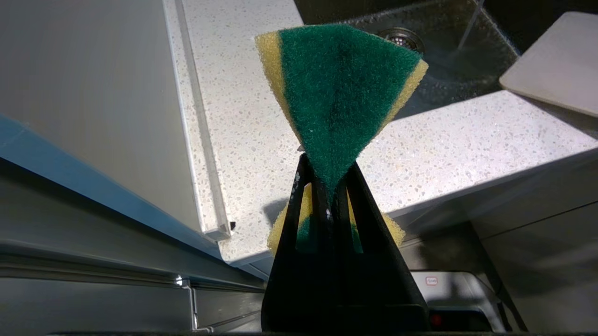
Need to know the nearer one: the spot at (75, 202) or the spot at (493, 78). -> the spot at (75, 202)
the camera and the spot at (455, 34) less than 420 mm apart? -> no
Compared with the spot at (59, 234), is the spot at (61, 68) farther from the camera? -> no
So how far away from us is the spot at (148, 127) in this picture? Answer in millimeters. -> 211 mm
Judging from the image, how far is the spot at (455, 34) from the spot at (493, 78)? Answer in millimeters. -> 132 mm
